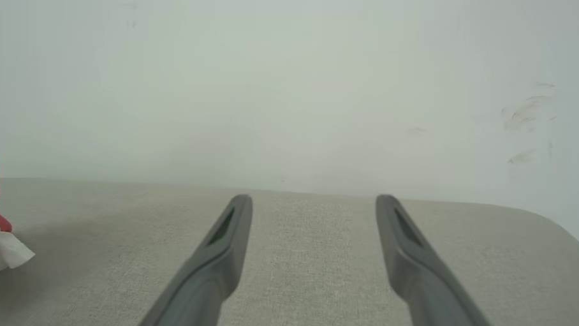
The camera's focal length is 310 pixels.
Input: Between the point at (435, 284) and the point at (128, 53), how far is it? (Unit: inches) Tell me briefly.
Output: Around 27.4in, point to point.
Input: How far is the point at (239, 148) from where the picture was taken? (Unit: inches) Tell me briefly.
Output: The point at (239, 148) sits about 26.3in away.
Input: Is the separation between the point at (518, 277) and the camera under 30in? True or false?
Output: true
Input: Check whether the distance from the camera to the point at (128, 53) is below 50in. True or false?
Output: true
